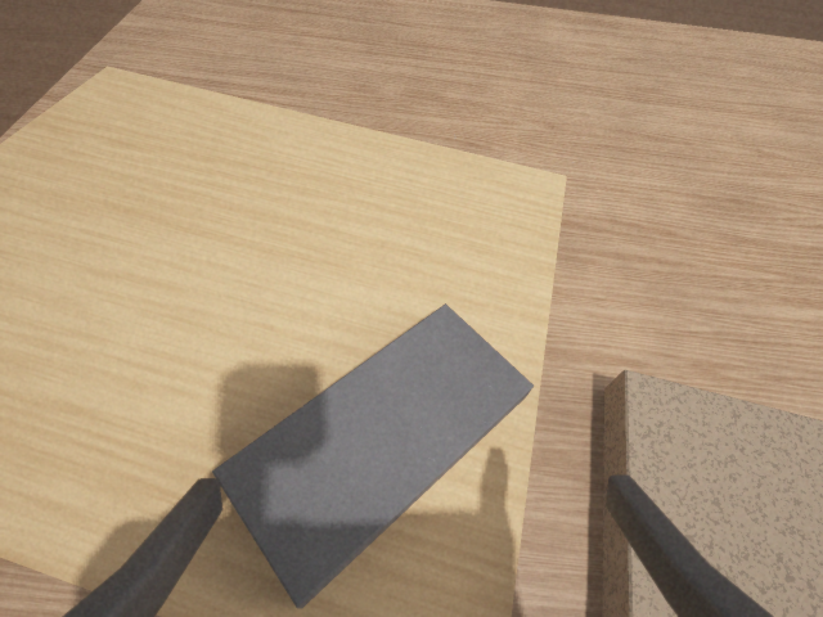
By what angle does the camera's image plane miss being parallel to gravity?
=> 55°.
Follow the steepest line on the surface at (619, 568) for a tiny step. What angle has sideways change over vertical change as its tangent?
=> 0°.
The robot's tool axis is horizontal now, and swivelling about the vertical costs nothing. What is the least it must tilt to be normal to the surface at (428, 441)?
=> 90°.
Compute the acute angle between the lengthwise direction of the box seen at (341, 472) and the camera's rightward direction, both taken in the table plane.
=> 42°.
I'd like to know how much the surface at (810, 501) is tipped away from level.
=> 0°.
